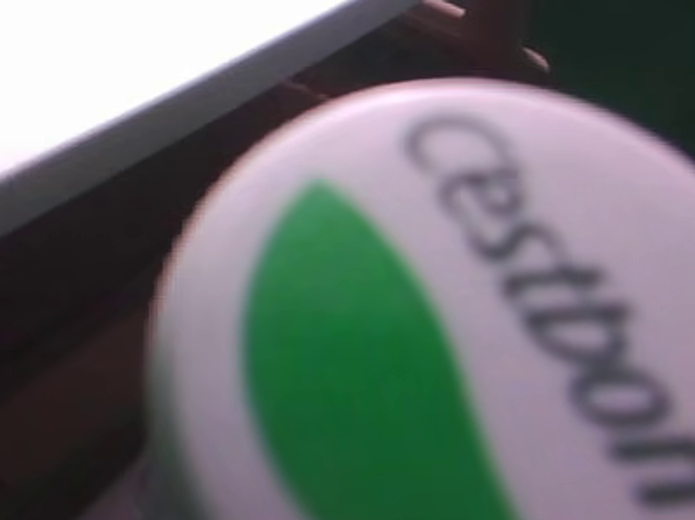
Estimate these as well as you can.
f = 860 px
The estimated depth of the surface at (224, 44) from the camera is 9 inches.
In the comparison between the surface at (356, 342) and the surface at (175, 90), the closer to the camera is the surface at (356, 342).
A string stretched from the surface at (356, 342) to the surface at (209, 86) would measure 7 inches.
From the surface at (401, 247) to the surface at (224, 44) it is 7 inches.
